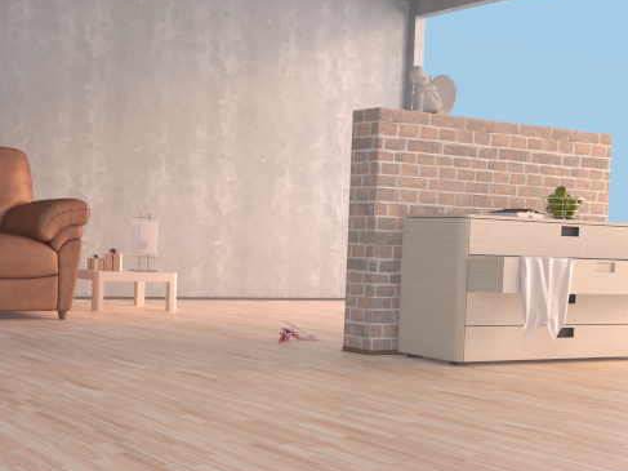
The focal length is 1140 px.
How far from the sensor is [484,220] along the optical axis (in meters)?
4.62

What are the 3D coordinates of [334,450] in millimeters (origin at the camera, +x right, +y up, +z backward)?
(48, -500, -2632)

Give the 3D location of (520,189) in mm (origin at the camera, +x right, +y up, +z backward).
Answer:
(959, 214, -5328)

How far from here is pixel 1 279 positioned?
19.6ft

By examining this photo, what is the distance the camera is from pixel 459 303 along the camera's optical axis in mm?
4572

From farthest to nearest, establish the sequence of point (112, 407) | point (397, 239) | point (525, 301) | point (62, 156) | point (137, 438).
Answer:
point (62, 156) > point (397, 239) > point (525, 301) > point (112, 407) > point (137, 438)

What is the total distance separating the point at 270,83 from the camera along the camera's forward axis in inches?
347

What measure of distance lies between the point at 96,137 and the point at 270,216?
152cm

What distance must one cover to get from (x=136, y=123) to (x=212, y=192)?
780 mm

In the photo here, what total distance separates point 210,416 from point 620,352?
2.59 metres

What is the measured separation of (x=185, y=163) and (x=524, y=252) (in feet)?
13.7

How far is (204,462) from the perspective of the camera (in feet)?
8.00

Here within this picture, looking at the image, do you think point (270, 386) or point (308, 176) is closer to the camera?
point (270, 386)

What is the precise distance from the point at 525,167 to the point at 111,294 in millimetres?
3780

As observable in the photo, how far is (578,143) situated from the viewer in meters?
5.53

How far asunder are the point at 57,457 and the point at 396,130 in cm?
282

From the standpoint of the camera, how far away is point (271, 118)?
883 cm

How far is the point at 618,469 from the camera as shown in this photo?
2544mm

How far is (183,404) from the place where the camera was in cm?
326

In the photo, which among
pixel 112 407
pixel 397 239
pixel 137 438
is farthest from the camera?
pixel 397 239

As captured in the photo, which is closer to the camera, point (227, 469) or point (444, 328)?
point (227, 469)

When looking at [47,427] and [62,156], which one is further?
[62,156]

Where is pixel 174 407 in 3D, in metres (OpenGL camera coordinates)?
(-0.39, -0.48, -3.21)
